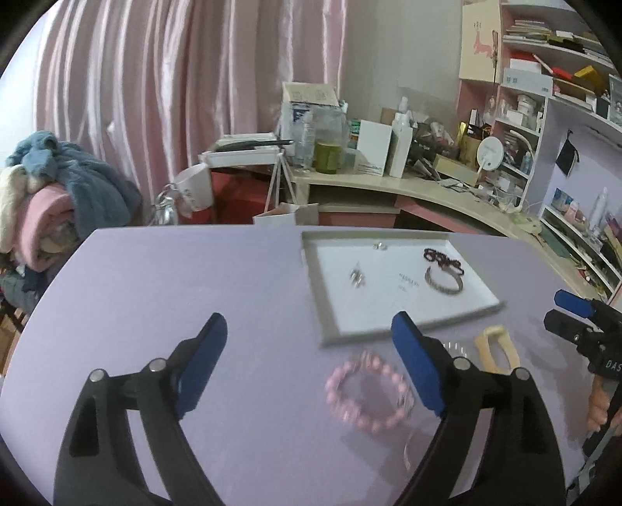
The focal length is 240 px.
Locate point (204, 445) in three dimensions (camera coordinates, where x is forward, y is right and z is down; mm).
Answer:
(140, -91, 164)

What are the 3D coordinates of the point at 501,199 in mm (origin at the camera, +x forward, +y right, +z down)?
(775, 833, -241)

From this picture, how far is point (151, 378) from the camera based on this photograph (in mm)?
58

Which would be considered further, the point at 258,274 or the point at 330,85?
the point at 330,85

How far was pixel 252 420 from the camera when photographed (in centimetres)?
16.9

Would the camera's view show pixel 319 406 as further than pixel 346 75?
No

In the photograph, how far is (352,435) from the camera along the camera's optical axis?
164mm

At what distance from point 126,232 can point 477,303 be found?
64.8 cm

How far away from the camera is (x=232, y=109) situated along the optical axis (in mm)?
789

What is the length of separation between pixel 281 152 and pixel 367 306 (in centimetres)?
48.5

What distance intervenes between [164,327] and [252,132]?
0.86 meters

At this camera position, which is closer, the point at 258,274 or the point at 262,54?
the point at 258,274

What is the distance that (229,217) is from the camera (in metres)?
0.70

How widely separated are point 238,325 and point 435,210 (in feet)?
2.50

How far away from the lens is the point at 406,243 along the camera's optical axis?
41.2cm

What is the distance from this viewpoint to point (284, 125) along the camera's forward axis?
73.2cm

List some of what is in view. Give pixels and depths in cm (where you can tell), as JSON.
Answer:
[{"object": "cluttered desk", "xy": [388, 182], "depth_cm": 76.2}, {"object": "grey-rimmed white tray", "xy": [315, 280]}, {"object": "pink bead bracelet", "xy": [369, 393]}]

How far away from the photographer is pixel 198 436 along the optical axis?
14.5cm
